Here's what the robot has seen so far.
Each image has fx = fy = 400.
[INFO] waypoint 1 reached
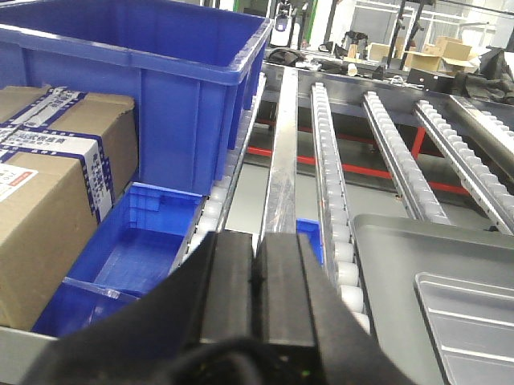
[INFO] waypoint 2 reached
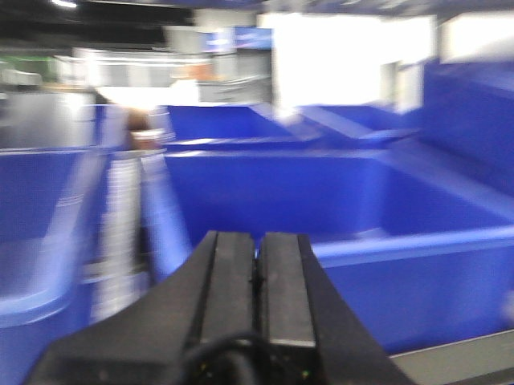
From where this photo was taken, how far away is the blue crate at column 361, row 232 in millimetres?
789 mm

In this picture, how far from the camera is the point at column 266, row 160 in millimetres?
723 mm

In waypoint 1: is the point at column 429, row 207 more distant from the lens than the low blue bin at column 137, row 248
no

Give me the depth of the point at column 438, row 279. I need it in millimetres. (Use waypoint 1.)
433 mm

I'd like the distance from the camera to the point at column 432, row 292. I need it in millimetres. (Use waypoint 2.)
467 mm

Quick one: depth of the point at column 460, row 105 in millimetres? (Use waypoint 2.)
894 mm

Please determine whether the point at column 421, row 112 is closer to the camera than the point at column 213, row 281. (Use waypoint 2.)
no

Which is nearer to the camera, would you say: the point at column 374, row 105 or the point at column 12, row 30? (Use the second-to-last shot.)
the point at column 12, row 30

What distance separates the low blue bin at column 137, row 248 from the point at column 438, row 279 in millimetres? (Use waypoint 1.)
837 mm

